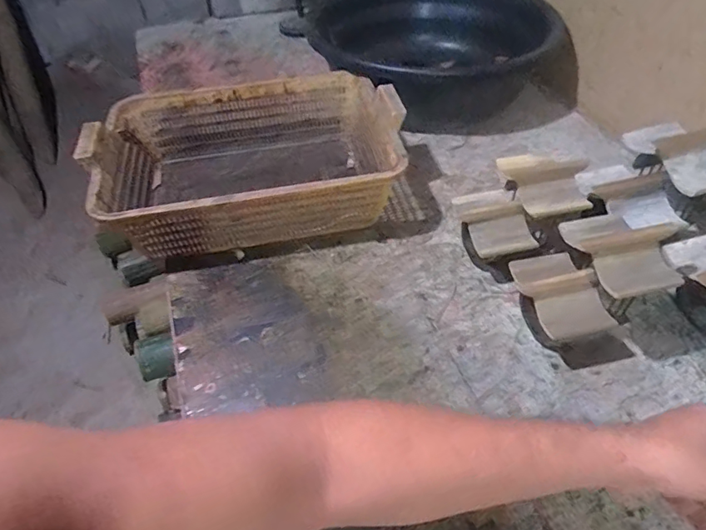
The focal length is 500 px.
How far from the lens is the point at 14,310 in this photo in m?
1.168

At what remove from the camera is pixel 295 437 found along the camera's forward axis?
314mm

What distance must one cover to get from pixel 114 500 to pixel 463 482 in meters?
0.230

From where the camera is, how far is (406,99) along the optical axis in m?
0.812

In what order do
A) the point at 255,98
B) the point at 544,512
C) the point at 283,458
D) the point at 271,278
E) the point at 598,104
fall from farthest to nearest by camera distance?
the point at 598,104, the point at 255,98, the point at 271,278, the point at 544,512, the point at 283,458

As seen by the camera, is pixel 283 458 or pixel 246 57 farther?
pixel 246 57

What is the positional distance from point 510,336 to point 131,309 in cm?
74.8

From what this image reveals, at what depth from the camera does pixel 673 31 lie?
0.741 metres

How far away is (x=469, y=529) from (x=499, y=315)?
0.779 ft

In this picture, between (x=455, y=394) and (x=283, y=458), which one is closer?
(x=283, y=458)

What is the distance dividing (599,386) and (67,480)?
510 mm

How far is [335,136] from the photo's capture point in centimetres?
86.6

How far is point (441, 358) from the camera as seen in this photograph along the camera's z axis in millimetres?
575

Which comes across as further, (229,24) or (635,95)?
(229,24)

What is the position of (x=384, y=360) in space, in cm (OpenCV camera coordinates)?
(3.6, 10.8, 56.9)

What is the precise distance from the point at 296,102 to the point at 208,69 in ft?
1.009

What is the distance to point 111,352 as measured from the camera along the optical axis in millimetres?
1155

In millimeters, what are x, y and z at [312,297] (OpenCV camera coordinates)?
(-49, 39, 611)

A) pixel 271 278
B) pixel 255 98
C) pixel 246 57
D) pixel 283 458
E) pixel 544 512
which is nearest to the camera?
pixel 283 458

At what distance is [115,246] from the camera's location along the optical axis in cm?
123.1

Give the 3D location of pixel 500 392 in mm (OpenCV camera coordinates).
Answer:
(162, 139, 548)

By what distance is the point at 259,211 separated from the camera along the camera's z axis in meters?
0.627

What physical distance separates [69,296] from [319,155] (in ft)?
2.362
